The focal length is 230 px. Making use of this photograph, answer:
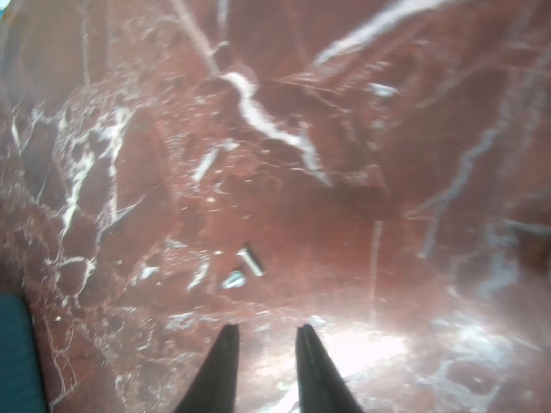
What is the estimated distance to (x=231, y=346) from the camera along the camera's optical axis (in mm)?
80

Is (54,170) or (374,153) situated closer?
(374,153)

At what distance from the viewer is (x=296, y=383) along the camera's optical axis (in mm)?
166

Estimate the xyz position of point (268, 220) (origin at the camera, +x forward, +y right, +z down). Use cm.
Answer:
(16.9, -0.6, 0.9)

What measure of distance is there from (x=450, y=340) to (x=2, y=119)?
22.27 inches

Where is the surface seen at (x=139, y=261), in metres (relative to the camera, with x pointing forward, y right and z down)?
(0.222, -0.133, 0.050)

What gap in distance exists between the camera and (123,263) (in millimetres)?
232

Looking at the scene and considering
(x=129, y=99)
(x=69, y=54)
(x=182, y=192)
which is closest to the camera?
(x=182, y=192)

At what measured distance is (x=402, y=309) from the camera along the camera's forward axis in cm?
13.9

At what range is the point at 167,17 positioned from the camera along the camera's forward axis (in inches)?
7.78

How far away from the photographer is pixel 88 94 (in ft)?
0.799

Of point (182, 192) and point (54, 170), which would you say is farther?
point (54, 170)

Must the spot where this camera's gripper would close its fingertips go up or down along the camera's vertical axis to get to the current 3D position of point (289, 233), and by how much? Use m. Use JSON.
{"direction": "up", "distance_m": 0.032}

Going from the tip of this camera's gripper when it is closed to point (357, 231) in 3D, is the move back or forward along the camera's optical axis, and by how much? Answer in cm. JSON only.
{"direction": "forward", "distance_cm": 5.1}

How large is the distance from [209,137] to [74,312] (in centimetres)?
26.5

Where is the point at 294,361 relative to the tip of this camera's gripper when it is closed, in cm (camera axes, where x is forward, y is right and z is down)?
(7.0, 1.6, 5.2)

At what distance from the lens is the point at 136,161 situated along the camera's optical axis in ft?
0.718

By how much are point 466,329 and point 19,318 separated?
0.478 meters

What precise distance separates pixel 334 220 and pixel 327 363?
0.089 m

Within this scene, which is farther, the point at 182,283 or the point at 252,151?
the point at 182,283

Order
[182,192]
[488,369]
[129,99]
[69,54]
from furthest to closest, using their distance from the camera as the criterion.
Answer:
1. [69,54]
2. [129,99]
3. [182,192]
4. [488,369]

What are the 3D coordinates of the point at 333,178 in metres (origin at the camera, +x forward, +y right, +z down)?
(0.151, 0.037, -0.017)

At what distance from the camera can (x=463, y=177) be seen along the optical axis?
12.6 centimetres

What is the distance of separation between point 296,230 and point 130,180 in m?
0.174

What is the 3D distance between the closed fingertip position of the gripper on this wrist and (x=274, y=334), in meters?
0.084

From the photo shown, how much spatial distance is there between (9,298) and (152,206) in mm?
285

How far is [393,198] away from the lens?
5.46 inches
